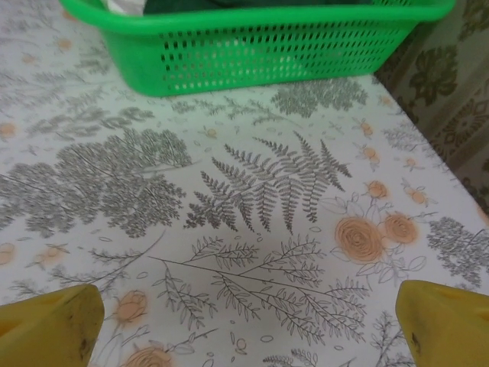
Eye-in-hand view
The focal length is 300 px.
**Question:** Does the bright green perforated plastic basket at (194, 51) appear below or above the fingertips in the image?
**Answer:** The bright green perforated plastic basket at (194, 51) appears above the fingertips in the image.

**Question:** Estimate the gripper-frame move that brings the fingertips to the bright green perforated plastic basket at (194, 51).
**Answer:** 4.3 cm left, 6.6 cm up and 20.2 cm forward to get there.

